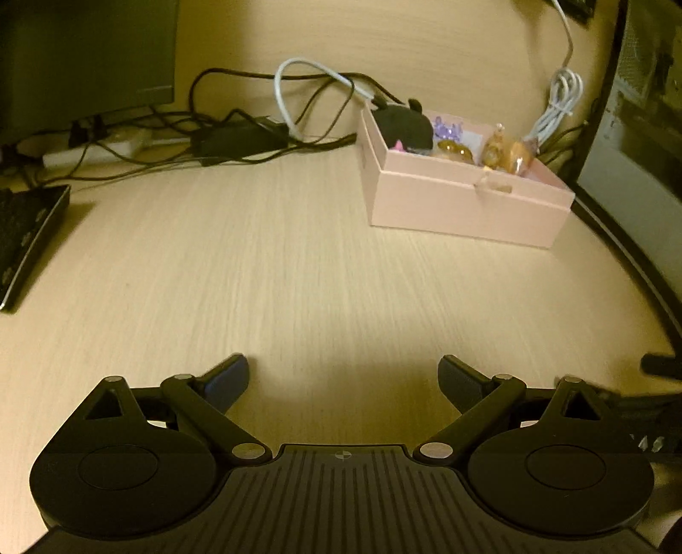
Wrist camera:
Question: I want to know how far the spot at (65,251) is from the spot at (183,382). Give it in centimeters. Just the number.
Answer: 23.4

Question: Relative to the camera, is the spot at (65,251) farther off than the spot at (396,451)?
Answer: Yep

Question: Let me know the depth of the spot at (183,382). Give it in centimeters. Just the number.
Answer: 9.0

Question: Give the 3D distance separating the spot at (565,389) and the spot at (396,451). Give it in centimeters. Just the number.
Answer: 5.7

Question: For this image, determine the depth of the spot at (411,121). Give it in centimeters. Just the number.
Answer: 32.6

Question: Out of the spot at (565,389) and the spot at (402,231), which one is the farther away?
Answer: spot at (402,231)

Question: depth from camera for the spot at (398,380)
Give it in centimeters. Just the number.
Answer: 17.3

Question: How far apart are the spot at (402,231) and the spot at (398,380) in real space, point to point? Give it in centimeters. Just the number.
Answer: 14.1

